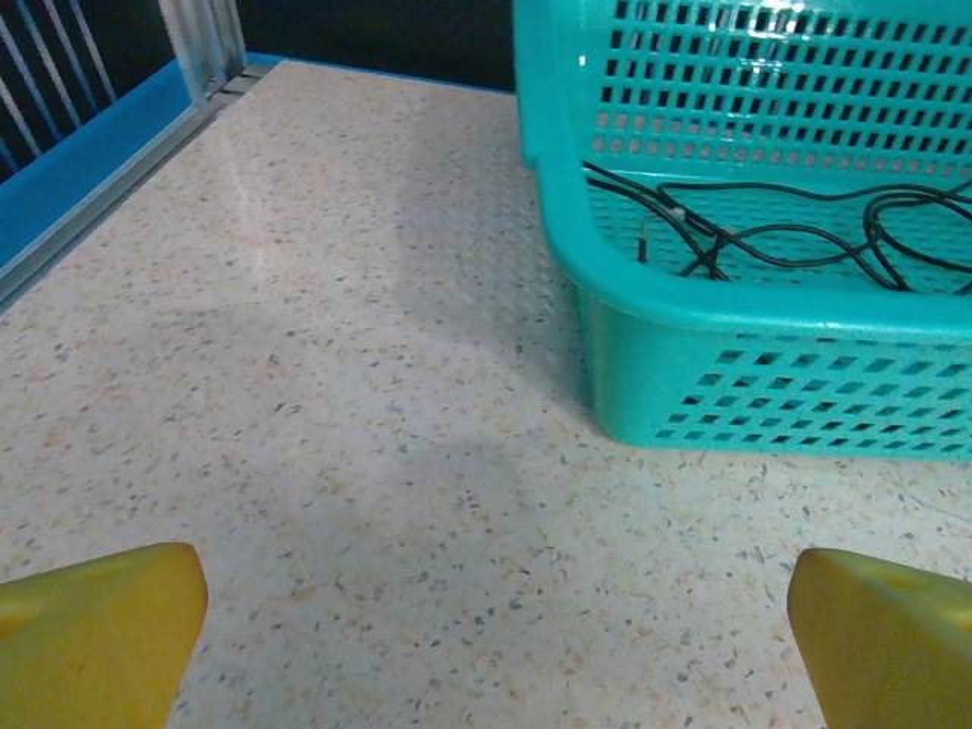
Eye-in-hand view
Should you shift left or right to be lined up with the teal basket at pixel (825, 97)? The answer is right.
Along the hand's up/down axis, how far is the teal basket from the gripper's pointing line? 5.7 centimeters up in the tool frame.
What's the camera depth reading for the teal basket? Close to 32.7 centimeters.
